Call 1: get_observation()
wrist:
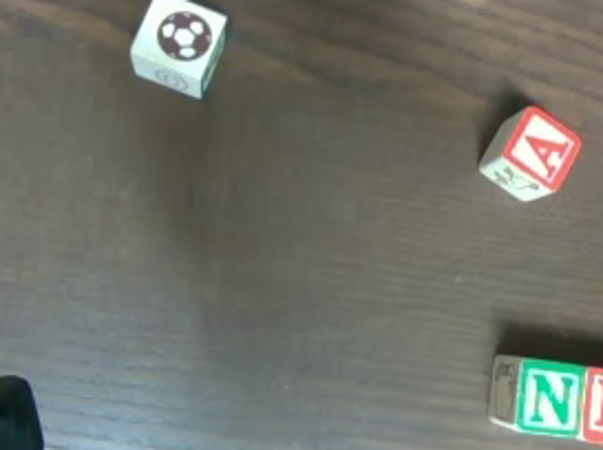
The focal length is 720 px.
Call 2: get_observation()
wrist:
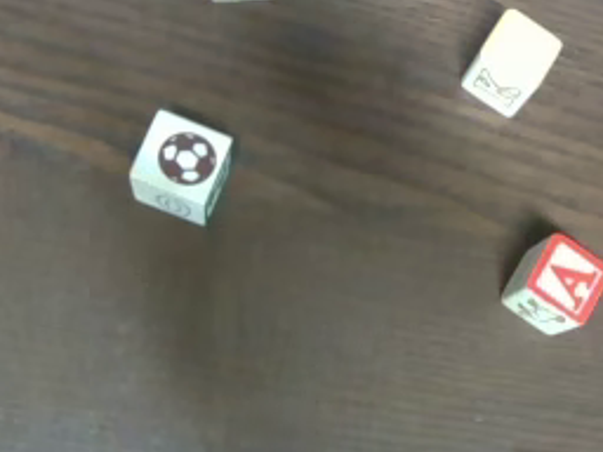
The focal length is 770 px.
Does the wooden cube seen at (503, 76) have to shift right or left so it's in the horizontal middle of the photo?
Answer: left
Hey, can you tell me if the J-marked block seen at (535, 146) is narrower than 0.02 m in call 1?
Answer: No
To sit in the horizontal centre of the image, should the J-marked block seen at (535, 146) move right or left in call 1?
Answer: left
